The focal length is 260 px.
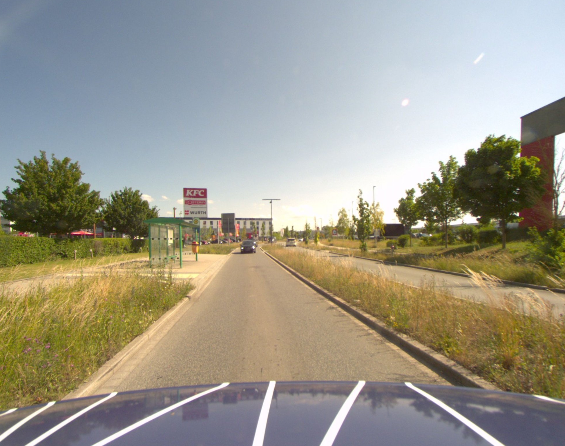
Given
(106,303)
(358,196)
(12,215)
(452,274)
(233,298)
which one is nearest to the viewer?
(106,303)

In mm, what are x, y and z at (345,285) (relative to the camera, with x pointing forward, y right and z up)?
(6829, 1648, -1668)

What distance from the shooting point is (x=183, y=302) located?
6871mm

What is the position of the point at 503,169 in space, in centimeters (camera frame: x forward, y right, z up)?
(1730, 1363, 319)

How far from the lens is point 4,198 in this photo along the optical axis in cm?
1543

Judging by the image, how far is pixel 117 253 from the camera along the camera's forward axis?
73.6ft

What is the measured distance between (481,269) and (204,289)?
11374 mm

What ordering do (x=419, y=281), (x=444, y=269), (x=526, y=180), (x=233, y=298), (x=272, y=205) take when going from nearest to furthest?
(x=233, y=298) → (x=419, y=281) → (x=444, y=269) → (x=526, y=180) → (x=272, y=205)

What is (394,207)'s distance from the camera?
2967 cm

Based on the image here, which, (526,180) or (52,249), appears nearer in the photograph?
(52,249)

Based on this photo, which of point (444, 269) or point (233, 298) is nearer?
point (233, 298)

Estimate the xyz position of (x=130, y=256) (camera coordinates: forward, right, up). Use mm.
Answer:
(20229, -11983, -2728)

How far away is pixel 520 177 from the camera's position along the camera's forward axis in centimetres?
1815

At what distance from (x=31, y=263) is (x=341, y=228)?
4466cm

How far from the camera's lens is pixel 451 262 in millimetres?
13216

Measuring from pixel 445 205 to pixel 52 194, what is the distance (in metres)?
29.6

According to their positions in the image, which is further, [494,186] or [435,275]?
[494,186]

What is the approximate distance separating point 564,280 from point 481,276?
92.1 inches

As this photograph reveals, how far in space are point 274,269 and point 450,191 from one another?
18075mm

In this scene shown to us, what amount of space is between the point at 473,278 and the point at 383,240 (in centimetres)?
3638

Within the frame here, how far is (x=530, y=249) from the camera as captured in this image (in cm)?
985

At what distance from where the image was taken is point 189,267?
1450 centimetres

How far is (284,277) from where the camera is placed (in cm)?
1158
